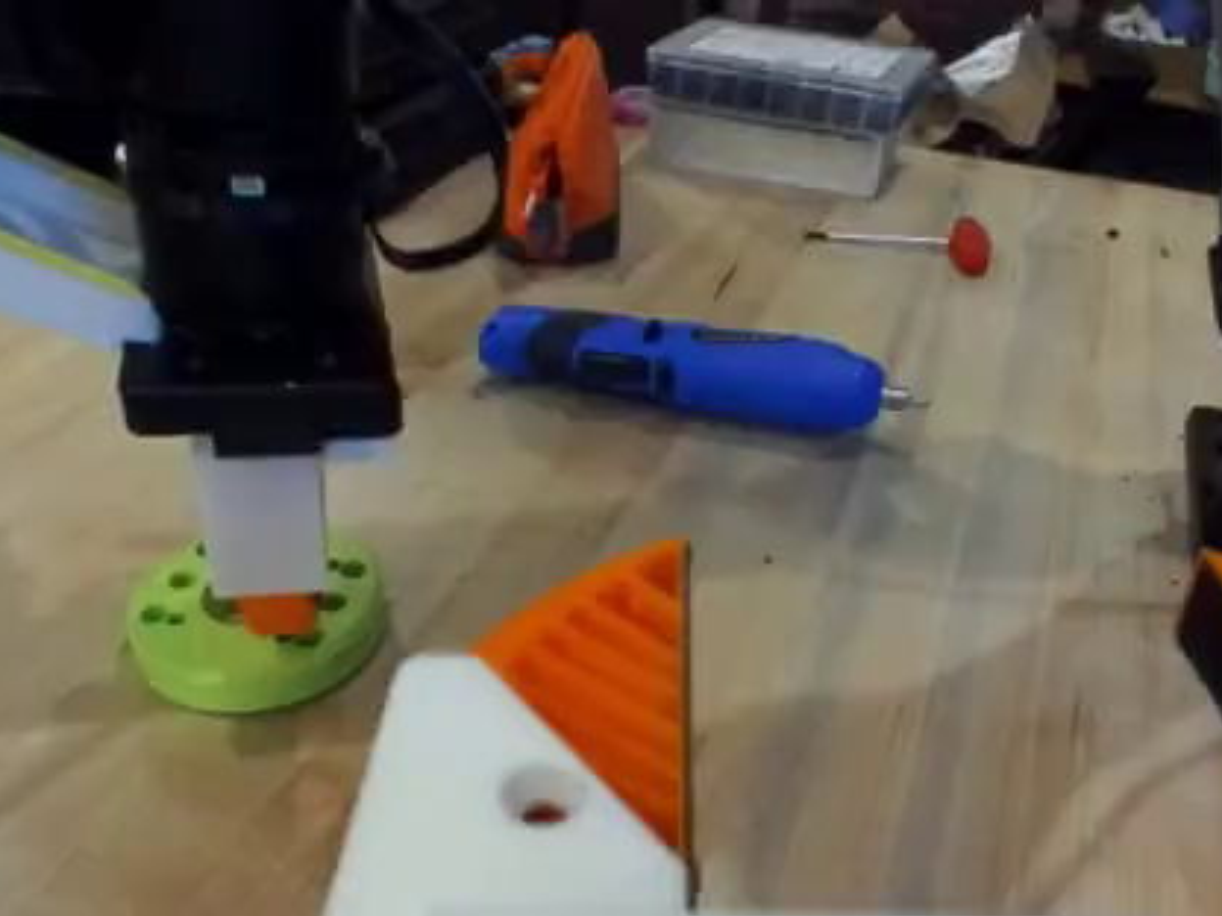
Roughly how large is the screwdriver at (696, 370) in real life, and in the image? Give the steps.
Actual size ≈ 23.6 cm
Edge pixels: (479, 343), (925, 399)
Size in pixels = sqrt((925 - 479)^2 + (399 - 343)^2) = 450 px
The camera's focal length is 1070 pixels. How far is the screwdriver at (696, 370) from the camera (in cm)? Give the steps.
Depth = focal length * actual size / size in pixels = 1070 * 23.6 / 450 = 56.1 cm
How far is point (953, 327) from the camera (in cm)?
64.6
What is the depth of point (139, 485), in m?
0.47
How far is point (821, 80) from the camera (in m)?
0.77
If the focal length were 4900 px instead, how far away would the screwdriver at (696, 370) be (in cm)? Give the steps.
Depth = focal length * actual size / size in pixels = 4900 * 23.6 / 450 = 257.0 cm
